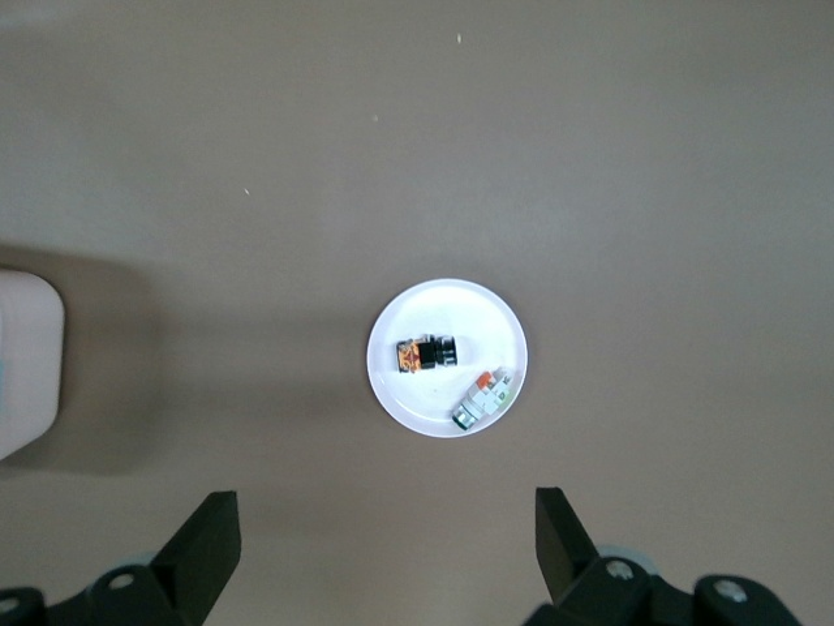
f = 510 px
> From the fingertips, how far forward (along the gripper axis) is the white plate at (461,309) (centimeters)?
42.8
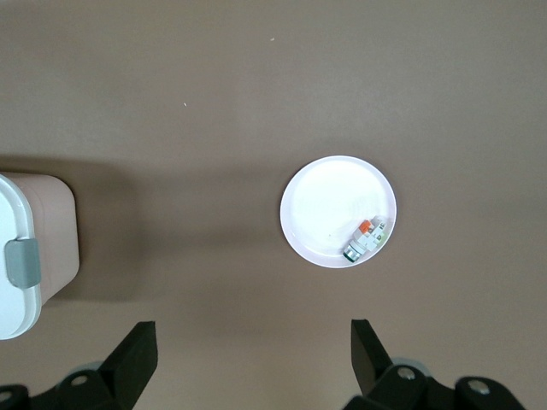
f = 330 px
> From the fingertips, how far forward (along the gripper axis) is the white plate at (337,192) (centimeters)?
37.8
